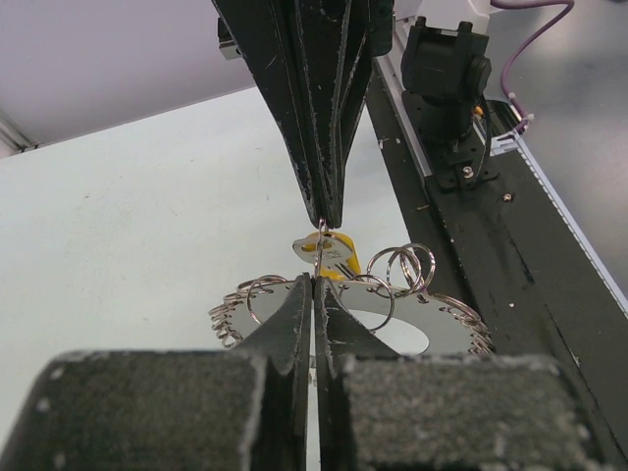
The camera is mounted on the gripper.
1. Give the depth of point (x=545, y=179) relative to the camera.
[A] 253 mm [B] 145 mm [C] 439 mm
[C] 439 mm
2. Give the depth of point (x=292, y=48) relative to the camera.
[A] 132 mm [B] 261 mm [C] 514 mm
[A] 132 mm
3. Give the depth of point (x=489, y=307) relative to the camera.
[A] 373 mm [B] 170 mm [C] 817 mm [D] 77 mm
[A] 373 mm
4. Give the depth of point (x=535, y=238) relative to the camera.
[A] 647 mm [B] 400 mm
[B] 400 mm
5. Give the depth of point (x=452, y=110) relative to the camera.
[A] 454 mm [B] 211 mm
[A] 454 mm
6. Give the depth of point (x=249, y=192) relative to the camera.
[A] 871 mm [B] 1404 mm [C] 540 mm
[C] 540 mm
